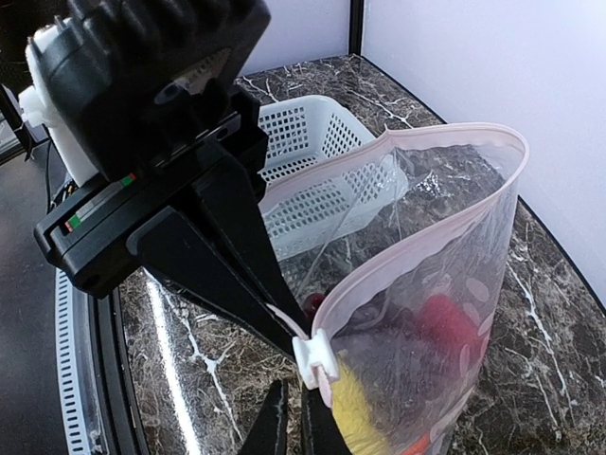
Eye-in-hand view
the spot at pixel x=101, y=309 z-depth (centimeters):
41.9
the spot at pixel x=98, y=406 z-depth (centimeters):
33.2
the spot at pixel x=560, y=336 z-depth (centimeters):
35.5
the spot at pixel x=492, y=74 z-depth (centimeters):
49.7
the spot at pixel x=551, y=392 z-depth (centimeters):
30.9
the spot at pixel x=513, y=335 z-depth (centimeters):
36.8
